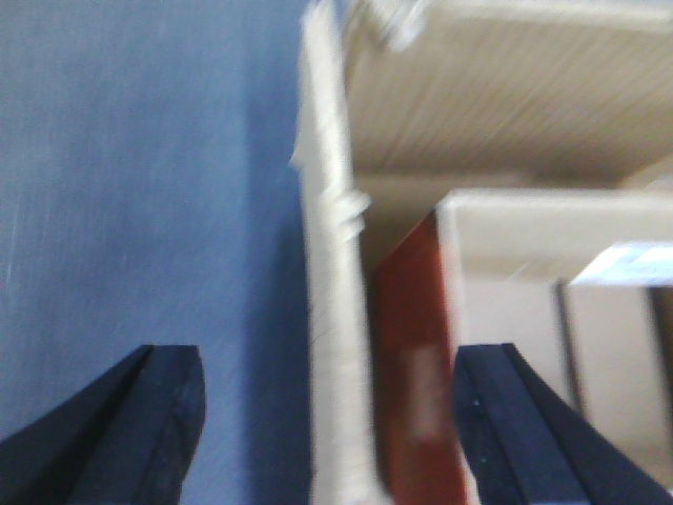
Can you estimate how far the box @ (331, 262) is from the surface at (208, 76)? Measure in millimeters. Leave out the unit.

289

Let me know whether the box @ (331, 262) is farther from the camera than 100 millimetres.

Yes.

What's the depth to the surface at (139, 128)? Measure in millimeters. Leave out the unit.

383

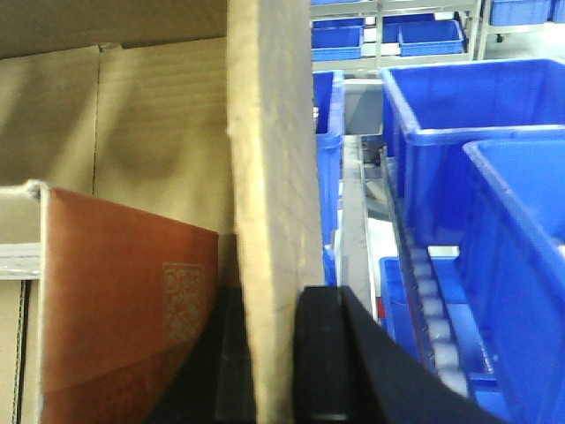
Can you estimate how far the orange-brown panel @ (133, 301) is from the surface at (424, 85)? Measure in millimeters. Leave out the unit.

918

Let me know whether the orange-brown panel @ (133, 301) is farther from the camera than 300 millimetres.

No.

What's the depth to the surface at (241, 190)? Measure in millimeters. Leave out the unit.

78

